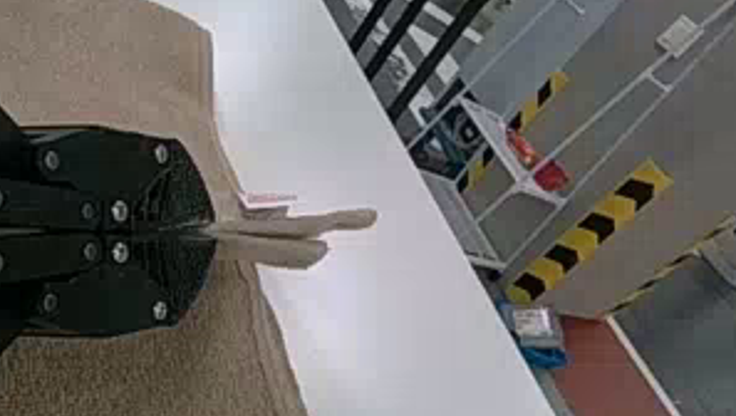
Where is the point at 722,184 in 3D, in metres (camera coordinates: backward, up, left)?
(-2.077, 0.095, -1.419)

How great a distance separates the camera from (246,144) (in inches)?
16.63

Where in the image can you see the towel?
[127, 414]

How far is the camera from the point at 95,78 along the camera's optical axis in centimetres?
34.1

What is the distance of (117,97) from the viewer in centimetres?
34.2

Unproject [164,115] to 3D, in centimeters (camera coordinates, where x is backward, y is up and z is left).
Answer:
(-35.8, 6.0, 13.2)

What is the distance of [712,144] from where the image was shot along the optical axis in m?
1.844

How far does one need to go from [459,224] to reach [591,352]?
878 mm

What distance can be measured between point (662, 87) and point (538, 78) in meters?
0.698

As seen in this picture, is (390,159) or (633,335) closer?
(390,159)

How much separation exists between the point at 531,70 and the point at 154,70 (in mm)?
2306

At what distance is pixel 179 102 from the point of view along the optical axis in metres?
0.377

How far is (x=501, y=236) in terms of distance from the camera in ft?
7.670

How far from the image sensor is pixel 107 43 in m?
0.364

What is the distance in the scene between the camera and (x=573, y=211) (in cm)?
210.9

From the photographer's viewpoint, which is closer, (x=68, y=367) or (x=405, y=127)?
(x=68, y=367)

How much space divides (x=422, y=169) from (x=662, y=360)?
1747mm

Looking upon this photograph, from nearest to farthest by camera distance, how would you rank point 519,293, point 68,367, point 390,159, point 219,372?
point 68,367, point 219,372, point 390,159, point 519,293
